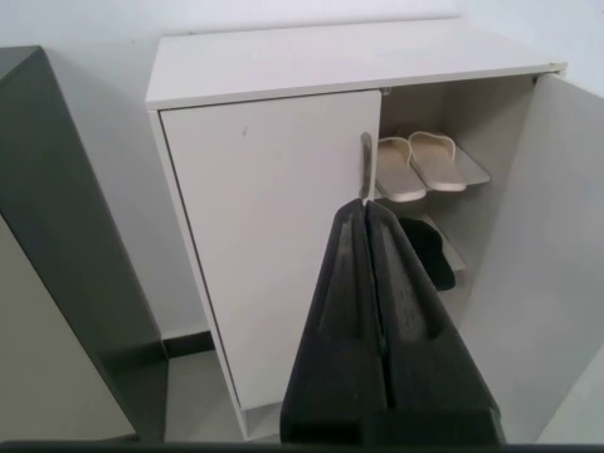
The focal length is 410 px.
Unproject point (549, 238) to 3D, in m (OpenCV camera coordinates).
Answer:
(0.364, 0.018, 0.572)

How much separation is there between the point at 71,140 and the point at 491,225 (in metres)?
0.712

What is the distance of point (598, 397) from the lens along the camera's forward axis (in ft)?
3.184

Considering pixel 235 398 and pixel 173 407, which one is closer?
pixel 235 398

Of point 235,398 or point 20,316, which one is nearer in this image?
point 20,316

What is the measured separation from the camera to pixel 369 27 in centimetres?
65.9

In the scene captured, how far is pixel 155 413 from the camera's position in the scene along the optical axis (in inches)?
34.54

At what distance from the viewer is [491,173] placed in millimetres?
669

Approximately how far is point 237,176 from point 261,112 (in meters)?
0.085

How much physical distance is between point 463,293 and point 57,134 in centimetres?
76.5

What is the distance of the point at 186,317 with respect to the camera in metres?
1.008

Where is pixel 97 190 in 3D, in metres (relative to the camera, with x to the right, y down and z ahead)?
(-0.366, -0.064, 0.758)

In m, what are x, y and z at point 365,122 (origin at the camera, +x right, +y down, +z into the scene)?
(0.078, -0.126, 0.495)

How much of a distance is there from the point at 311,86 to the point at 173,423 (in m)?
0.824

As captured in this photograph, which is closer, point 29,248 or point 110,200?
point 29,248

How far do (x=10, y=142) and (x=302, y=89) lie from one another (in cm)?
34.8

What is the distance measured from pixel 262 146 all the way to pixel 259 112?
1.63 inches

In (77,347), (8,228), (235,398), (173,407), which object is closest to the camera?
(8,228)

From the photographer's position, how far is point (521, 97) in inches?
22.49

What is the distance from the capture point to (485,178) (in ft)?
2.196

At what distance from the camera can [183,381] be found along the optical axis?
1009mm

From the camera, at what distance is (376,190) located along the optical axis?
66.0cm

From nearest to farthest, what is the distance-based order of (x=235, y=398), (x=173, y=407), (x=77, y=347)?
1. (x=77, y=347)
2. (x=235, y=398)
3. (x=173, y=407)
